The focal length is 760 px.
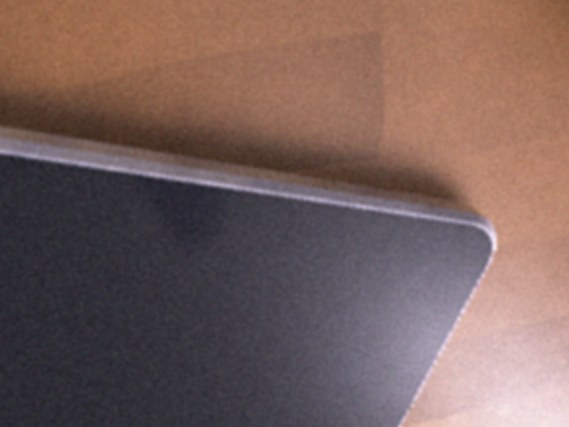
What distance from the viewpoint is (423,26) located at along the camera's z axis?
147 mm

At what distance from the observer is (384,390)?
181 mm

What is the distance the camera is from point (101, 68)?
0.415 feet

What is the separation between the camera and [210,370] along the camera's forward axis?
15.8 cm

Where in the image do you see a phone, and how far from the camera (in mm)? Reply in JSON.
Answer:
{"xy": [34, 301], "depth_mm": 134}

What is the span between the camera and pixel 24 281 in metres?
0.131

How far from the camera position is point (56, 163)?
123 mm
